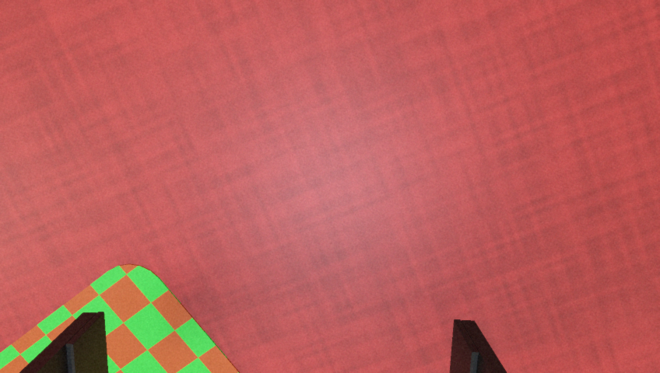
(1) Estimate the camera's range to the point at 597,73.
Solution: 12.4 cm, roughly.
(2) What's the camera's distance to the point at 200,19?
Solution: Somewhere near 12.5 cm.
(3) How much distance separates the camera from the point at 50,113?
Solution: The camera is 13.1 cm from the point at 50,113.
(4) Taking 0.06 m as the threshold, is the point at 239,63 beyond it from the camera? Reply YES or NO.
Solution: YES
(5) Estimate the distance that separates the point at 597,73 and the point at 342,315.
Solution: Roughly 9.0 cm in a straight line.
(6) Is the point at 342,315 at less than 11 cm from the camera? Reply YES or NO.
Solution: NO
